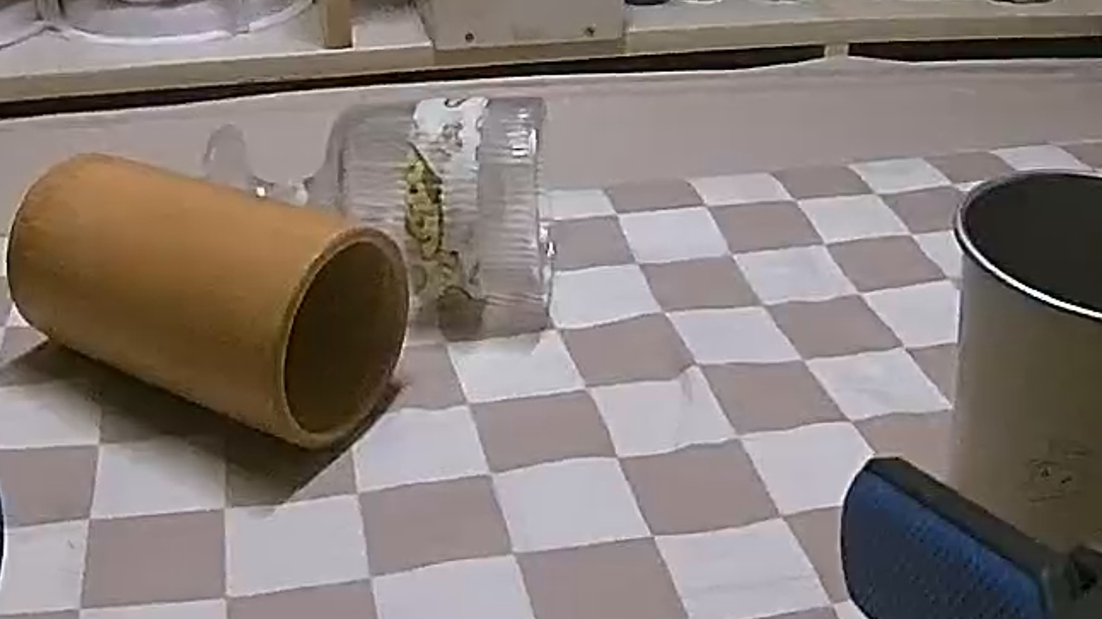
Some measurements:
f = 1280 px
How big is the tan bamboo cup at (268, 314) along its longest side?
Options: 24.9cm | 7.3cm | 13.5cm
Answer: 13.5cm
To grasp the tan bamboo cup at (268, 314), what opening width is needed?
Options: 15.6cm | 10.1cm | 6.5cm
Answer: 6.5cm
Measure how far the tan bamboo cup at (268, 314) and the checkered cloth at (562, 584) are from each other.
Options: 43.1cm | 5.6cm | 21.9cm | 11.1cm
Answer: 11.1cm
